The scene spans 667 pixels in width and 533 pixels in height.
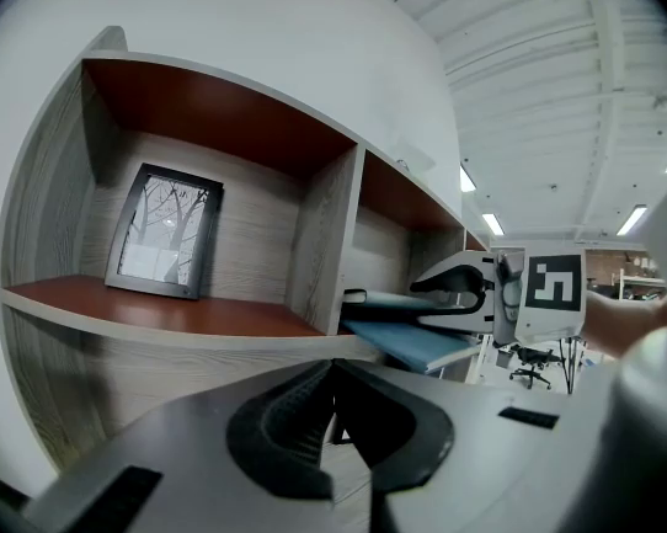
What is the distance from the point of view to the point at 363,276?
370 millimetres

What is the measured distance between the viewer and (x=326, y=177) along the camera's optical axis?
8.94 inches

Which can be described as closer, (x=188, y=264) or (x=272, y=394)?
(x=272, y=394)

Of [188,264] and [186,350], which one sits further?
[186,350]

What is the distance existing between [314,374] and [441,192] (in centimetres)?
65.8

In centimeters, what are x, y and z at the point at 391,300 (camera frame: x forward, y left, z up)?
(18.9, -6.1, -3.6)

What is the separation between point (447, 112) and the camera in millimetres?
629

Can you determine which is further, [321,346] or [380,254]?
[380,254]

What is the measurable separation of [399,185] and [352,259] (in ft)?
0.515

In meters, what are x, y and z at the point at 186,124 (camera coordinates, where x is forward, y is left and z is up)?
(0.153, 0.173, 0.169)

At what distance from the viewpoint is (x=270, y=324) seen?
6.80 inches

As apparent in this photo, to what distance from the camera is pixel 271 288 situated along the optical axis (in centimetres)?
27.0

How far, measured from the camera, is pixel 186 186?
0.184 m

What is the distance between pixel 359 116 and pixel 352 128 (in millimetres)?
50

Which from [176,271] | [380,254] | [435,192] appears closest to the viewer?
[176,271]

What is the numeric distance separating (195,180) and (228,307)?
6.55 inches

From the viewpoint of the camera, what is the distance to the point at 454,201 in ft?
2.013

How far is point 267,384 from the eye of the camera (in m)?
0.074

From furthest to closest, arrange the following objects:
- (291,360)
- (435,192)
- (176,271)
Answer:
(435,192) → (291,360) → (176,271)

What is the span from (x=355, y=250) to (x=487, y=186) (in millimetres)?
3351

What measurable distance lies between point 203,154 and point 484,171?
3206 mm

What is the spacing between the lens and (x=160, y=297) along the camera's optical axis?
0.159 m

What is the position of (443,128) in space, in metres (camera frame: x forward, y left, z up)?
(0.585, -0.445, 0.552)
